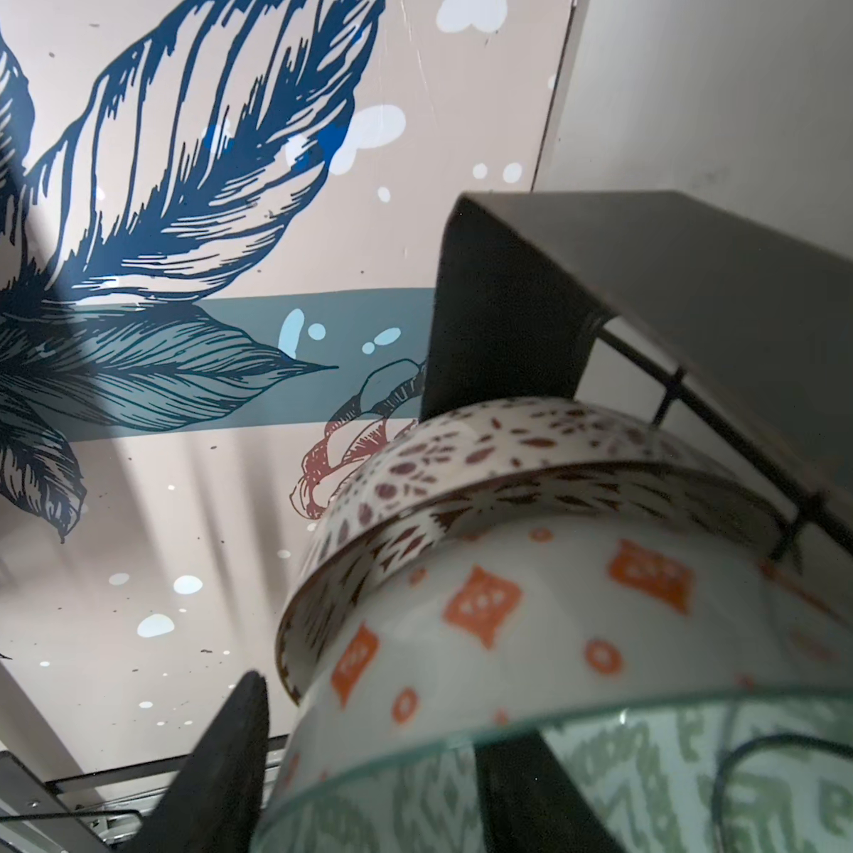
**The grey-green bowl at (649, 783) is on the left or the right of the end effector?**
Right

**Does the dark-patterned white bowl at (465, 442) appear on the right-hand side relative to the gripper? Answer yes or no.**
Yes

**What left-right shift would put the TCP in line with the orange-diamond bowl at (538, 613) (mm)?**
Right: 22 mm

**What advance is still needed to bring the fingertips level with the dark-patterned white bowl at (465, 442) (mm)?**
Around 15 mm

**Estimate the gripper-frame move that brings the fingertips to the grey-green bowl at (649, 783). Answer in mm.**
Right: 73 mm, down: 46 mm, forward: 8 mm

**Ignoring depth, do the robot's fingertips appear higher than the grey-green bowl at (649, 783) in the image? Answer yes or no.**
Yes

